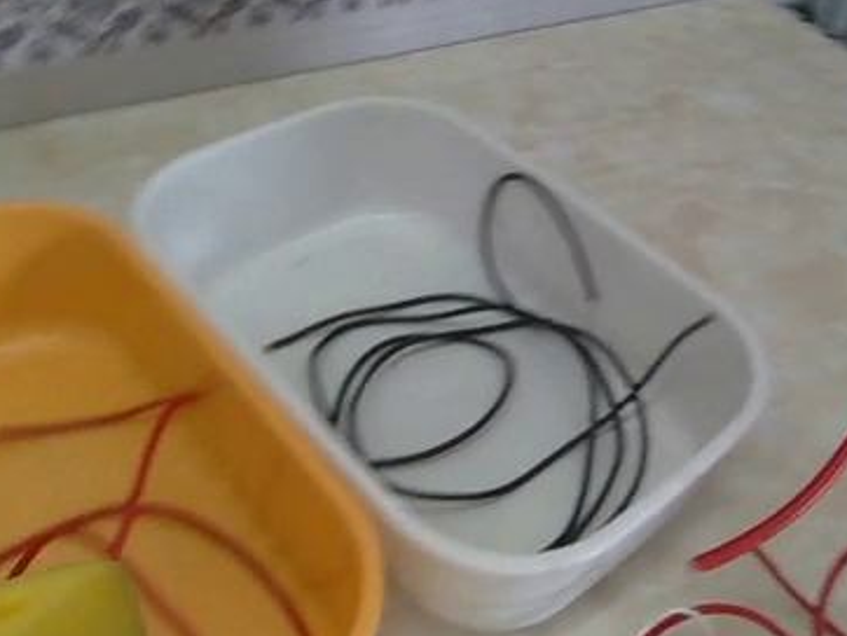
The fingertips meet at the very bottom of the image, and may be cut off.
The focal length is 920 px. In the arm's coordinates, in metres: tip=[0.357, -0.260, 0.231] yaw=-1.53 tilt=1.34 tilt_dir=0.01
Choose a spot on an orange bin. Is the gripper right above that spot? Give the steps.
Orange bin: pixel (5, 316)
Spot straight below the gripper: below the picture
Offset right in the picture ≈ -0.185 m
Offset up in the picture ≈ 0.226 m
Picture right, in the arm's axes = (cos(yaw), sin(yaw)) = (cos(-1.53), sin(-1.53)) = (0.041, -0.999)
Picture up, in the arm's axes = (-sin(yaw), cos(yaw)) = (0.999, 0.041)
Move = offset right × picture right + offset up × picture up = -0.185 × (0.041, -0.999) + 0.226 × (0.999, 0.041) = (0.218, 0.194) m
New position = tip + move = (0.357, -0.260) + (0.218, 0.194) = (0.575, -0.066) m
Length of the move = √(0.218² + 0.194²) = 0.292 m
Lined up (within 0.02 m)? 0.292 ≥ 0.02, so no
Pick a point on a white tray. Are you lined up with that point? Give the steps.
White tray: pixel (338, 206)
Spot straight below the gripper: below the picture
Offset right in the picture ≈ -0.066 m
Offset up in the picture ≈ 0.325 m
Picture right, in the arm's axes = (cos(yaw), sin(yaw)) = (cos(-1.53), sin(-1.53)) = (0.041, -0.999)
Picture up, in the arm's axes = (-sin(yaw), cos(yaw)) = (0.999, 0.041)
Move = offset right × picture right + offset up × picture up = -0.066 × (0.041, -0.999) + 0.325 × (0.999, 0.041) = (0.322, 0.079) m
New position = tip + move = (0.357, -0.260) + (0.322, 0.079) = (0.679, -0.181) m
Length of the move = √(0.322² + 0.079²) = 0.332 m
Lined up (within 0.02 m)? 0.332 ≥ 0.02, so no
